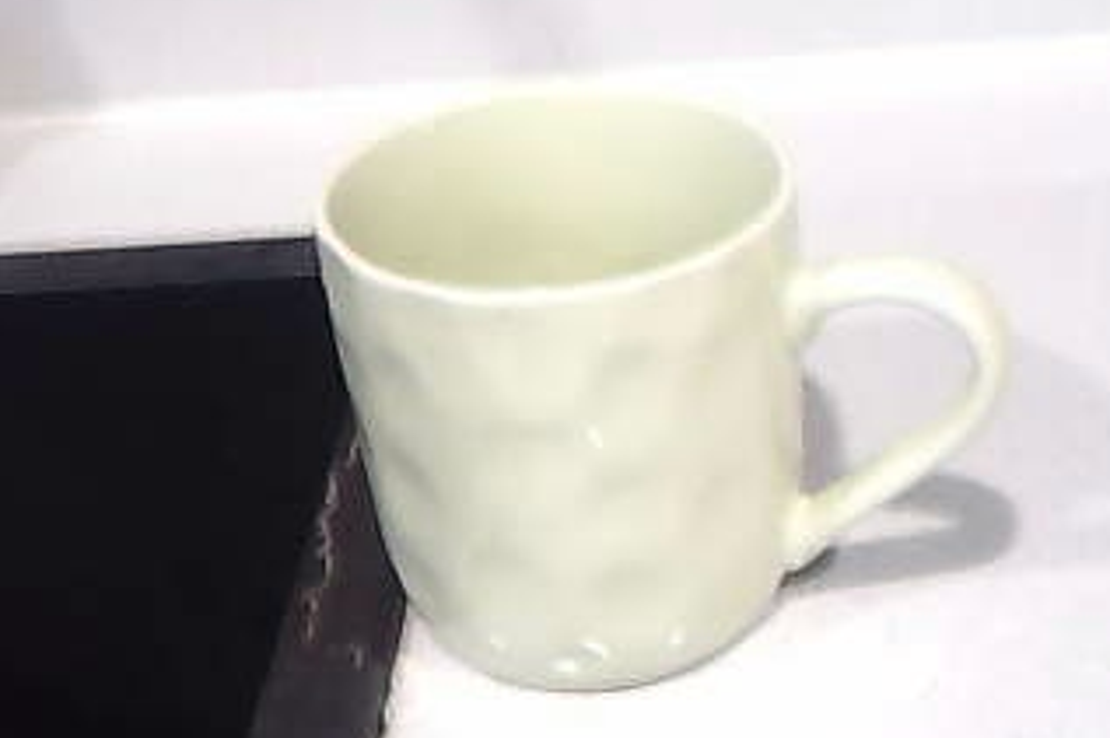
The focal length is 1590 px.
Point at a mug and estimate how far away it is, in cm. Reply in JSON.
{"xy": [572, 302], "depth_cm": 25.7}
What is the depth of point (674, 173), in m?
0.322
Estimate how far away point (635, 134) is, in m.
0.326
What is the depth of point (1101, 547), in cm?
32.5
